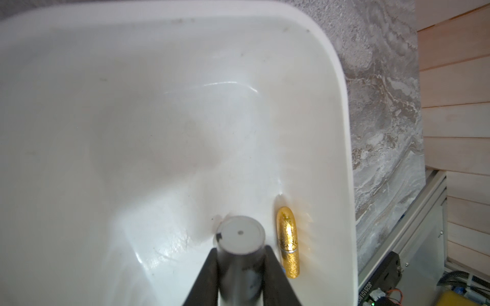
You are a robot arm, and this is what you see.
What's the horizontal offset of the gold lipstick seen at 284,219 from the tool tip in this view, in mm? Around 43 mm to the right.
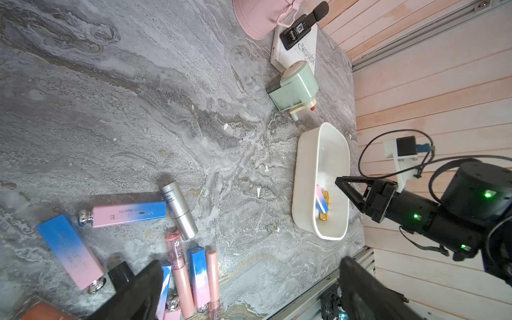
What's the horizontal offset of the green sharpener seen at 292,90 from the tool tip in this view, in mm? Around 79 mm to the right.
